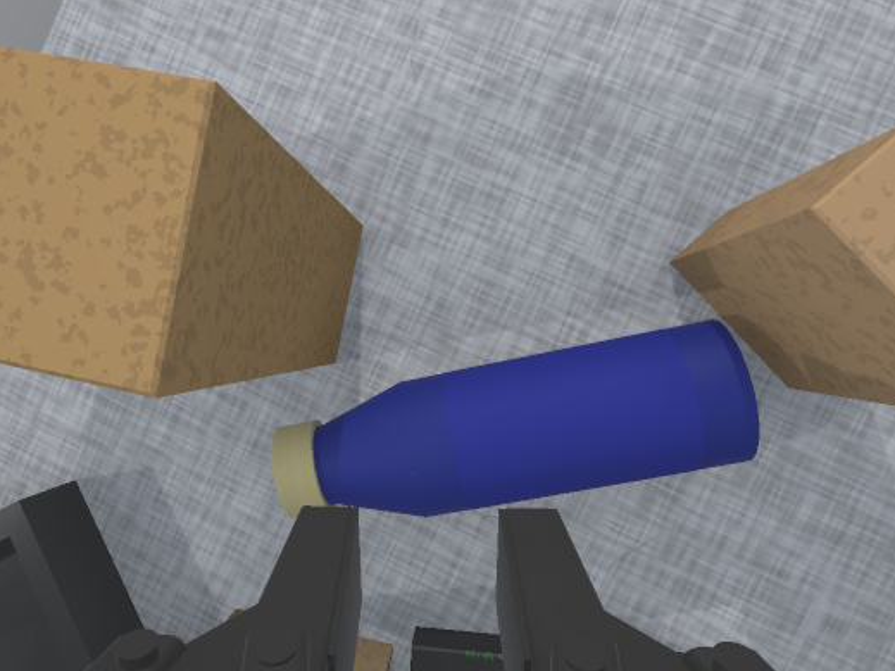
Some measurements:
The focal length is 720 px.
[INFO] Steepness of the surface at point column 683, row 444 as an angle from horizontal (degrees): 28
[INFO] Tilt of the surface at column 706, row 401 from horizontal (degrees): 3
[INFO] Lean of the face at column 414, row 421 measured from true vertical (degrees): 61
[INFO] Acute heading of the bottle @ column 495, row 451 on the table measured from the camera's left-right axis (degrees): 12
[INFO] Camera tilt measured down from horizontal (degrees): 88
